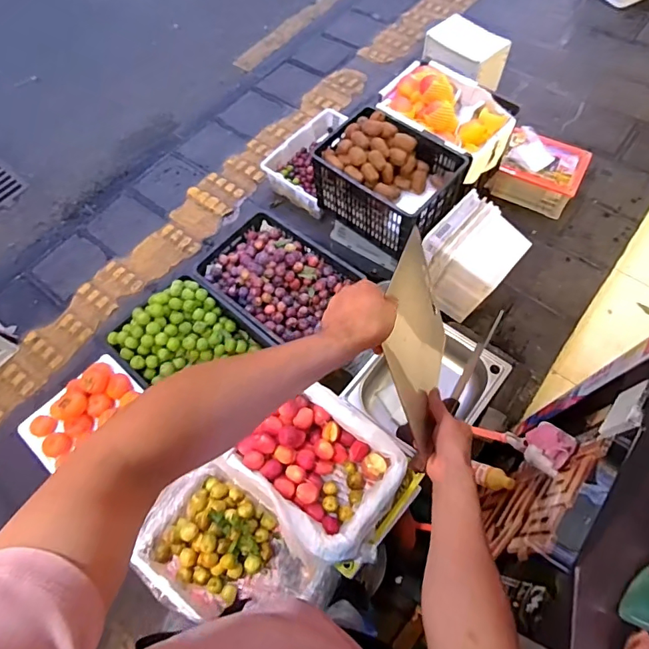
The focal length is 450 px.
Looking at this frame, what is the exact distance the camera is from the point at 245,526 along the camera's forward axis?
1.042 meters

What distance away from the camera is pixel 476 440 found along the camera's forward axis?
1.277m

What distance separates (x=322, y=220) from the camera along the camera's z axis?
1.972 metres

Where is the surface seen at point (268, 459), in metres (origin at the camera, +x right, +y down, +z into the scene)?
(-0.131, 0.318, 1.069)

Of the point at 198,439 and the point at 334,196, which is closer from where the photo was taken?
the point at 198,439

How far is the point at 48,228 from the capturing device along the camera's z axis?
2184mm

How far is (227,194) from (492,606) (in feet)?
6.539

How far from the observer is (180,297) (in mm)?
1377

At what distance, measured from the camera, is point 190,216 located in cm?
213.4

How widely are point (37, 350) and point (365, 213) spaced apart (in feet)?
4.689

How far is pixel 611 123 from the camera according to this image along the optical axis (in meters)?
2.079

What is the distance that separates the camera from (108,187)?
2.293 m

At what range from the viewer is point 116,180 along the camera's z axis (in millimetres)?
2296

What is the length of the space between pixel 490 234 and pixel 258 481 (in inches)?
41.33

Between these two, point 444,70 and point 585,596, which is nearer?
point 585,596

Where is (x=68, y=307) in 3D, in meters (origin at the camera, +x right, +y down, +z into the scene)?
(-1.085, -0.072, 1.923)

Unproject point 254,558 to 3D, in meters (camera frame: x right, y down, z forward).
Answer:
(-0.162, 0.544, 1.054)

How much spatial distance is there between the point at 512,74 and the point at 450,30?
451 mm

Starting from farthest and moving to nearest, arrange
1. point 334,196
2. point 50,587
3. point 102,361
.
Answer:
point 334,196 → point 102,361 → point 50,587

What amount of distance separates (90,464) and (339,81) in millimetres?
2498

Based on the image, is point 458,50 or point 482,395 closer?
point 482,395

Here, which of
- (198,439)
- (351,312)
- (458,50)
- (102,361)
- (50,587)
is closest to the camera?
(50,587)

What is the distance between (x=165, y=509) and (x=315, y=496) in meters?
0.360
